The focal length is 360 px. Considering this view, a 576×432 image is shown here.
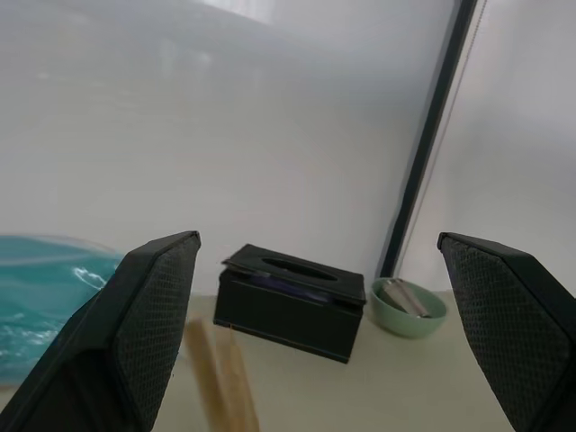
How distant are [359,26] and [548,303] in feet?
2.705

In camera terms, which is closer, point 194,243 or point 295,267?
point 194,243

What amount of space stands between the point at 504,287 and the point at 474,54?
3.221 feet

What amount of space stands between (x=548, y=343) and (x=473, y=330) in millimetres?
25

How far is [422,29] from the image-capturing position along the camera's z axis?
2.676ft

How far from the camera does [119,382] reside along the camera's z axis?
60 millimetres

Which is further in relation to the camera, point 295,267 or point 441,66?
point 441,66

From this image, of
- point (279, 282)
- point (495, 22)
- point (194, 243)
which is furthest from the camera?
point (495, 22)

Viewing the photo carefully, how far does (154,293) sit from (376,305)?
1.789 ft

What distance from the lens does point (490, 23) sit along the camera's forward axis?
850 millimetres

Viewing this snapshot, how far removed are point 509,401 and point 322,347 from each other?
43.6 centimetres

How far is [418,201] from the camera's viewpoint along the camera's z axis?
0.955m

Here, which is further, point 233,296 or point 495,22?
point 495,22

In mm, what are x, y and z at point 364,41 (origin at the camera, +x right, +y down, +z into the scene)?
(168, -385, 775)

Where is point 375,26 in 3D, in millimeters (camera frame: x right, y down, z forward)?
(191, -418, 773)

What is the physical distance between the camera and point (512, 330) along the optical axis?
0.232ft

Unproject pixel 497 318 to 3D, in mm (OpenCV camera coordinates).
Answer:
(45, 22, 76)

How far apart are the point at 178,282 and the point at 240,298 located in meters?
0.420

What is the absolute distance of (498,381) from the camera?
7.6 centimetres

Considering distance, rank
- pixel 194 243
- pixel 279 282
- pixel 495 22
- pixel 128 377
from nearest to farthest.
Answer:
pixel 128 377
pixel 194 243
pixel 279 282
pixel 495 22

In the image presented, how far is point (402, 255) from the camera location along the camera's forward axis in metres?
0.998

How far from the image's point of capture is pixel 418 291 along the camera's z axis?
63.1 cm

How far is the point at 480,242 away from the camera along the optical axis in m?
0.089
